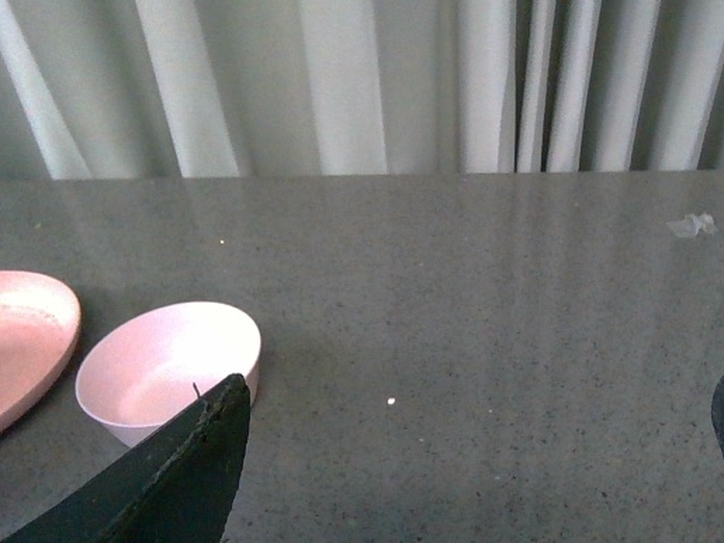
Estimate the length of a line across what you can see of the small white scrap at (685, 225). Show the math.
Real span ≈ 5.3 cm
Endpoints: (668, 225), (714, 225)
Span in pixels = 714 - 668 = 46 px
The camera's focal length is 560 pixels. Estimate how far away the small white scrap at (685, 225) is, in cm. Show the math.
Depth = focal length · real span / span in pixels = 560 · 5.3 / 46 = 64.5 cm
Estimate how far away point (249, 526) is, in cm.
32.4
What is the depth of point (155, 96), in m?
0.70
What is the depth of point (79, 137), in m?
0.71
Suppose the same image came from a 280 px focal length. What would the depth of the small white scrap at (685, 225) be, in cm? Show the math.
Depth = focal length · real span / span in pixels = 280 · 5.3 / 46 = 32.3 cm
